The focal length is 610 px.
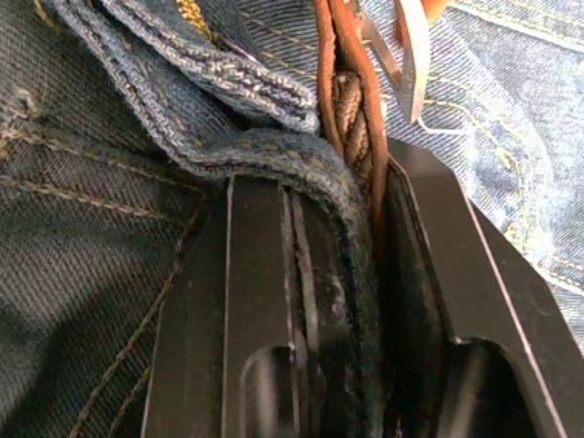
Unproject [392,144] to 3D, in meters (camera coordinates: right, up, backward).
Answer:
(0.013, 0.010, -0.079)

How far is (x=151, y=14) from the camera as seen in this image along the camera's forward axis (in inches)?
2.87

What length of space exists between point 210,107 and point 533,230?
0.323 ft

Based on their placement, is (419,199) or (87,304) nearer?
(419,199)

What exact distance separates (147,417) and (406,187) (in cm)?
3.8

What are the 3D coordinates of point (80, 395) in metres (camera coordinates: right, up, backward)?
(-0.031, -0.026, -0.090)

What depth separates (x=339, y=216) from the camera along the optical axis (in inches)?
2.78

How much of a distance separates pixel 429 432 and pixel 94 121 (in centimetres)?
6.3

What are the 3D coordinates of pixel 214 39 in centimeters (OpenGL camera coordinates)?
(-1.1, 2.5, -8.3)

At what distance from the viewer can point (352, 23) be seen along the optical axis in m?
0.077

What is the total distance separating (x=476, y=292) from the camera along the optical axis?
6.3cm

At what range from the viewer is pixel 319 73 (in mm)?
78

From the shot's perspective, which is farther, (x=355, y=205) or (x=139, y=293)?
(x=139, y=293)

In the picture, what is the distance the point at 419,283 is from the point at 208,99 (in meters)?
0.036

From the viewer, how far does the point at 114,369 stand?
0.091 meters

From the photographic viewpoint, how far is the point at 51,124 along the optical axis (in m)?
0.088

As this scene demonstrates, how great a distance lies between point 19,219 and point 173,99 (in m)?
0.030

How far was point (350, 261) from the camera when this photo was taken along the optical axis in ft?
0.230

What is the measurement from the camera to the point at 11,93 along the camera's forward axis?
3.35 inches

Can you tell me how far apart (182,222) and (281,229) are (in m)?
0.036

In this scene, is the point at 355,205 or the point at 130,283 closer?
the point at 355,205
